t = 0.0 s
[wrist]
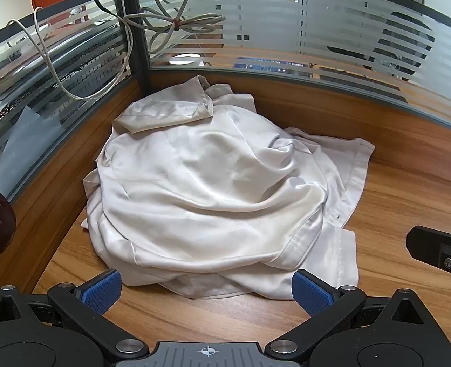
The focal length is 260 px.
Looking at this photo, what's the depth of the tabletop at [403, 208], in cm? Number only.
40.4

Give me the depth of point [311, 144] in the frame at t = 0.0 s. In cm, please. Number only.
48.8

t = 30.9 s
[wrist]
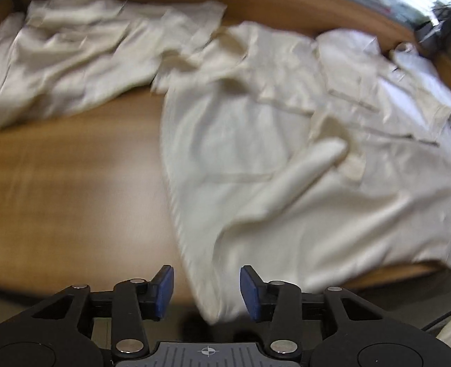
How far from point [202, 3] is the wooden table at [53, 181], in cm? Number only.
49.5

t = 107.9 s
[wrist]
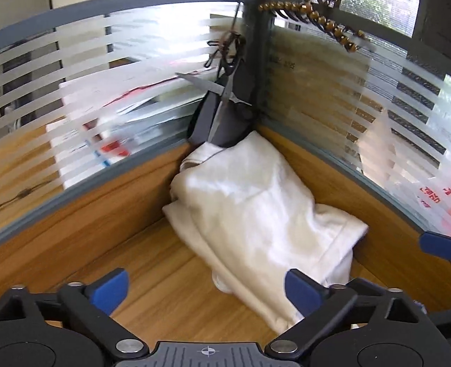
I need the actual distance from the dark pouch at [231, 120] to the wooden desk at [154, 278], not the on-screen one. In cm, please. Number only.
26.4

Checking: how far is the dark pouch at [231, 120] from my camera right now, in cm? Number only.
40.5

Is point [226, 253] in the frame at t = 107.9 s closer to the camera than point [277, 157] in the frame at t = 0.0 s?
Yep.

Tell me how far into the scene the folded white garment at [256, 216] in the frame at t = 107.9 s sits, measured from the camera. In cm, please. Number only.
37.0

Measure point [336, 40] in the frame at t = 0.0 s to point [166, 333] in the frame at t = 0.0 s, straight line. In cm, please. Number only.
50.9

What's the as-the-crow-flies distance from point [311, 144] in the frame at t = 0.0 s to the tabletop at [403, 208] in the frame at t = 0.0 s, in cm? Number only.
21.6

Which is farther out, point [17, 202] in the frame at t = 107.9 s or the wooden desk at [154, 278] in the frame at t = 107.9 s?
wooden desk at [154, 278] in the frame at t = 107.9 s

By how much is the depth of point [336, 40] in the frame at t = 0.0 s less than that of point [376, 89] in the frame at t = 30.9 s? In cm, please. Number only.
7.7

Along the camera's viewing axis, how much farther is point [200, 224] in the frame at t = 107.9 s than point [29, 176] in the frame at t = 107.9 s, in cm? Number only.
13.9

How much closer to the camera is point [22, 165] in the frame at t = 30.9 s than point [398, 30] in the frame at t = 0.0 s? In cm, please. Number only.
6.5

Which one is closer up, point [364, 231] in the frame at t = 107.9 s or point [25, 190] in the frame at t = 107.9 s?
point [25, 190] in the frame at t = 107.9 s

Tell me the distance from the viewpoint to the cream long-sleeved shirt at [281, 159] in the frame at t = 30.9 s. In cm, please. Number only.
30.0

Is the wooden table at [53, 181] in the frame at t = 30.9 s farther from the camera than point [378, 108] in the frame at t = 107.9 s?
Nope.

